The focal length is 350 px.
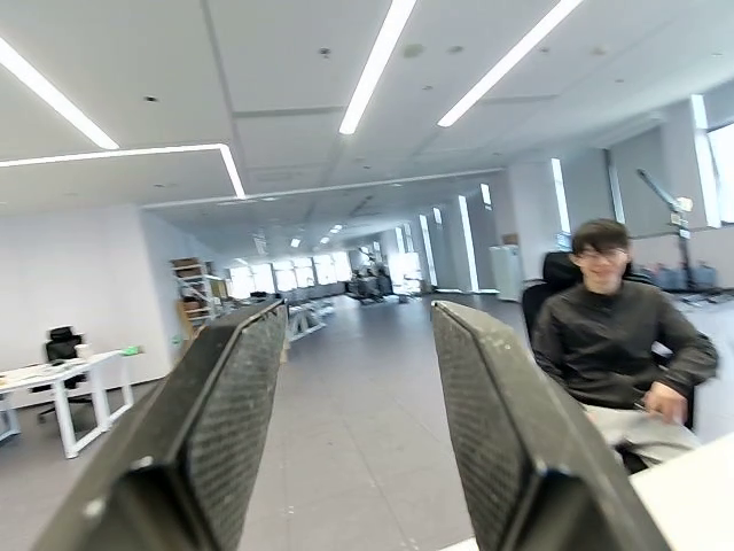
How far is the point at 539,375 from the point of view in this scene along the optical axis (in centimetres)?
6.1

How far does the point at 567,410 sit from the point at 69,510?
0.241 feet

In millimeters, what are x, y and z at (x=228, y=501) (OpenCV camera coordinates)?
(-26, 39, 65)

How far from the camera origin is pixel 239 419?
0.069 m

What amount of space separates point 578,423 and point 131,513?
0.224 ft

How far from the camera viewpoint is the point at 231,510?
0.065 metres

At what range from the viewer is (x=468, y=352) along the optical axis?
0.235ft

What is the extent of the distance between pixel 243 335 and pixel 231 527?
36mm

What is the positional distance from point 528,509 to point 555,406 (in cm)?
1.6

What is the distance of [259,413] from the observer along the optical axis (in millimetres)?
78

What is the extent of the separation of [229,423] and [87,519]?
0.024 m

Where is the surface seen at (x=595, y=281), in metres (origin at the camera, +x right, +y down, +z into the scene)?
(0.794, -0.036, 1.204)

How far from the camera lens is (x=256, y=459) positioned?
0.077 meters

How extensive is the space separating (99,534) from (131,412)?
0.059 feet

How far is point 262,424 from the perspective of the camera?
0.263ft

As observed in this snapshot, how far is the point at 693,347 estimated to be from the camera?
1078mm

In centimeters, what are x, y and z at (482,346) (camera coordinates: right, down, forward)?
(2.3, 1.0, 6.7)

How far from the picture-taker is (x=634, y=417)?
109.1cm
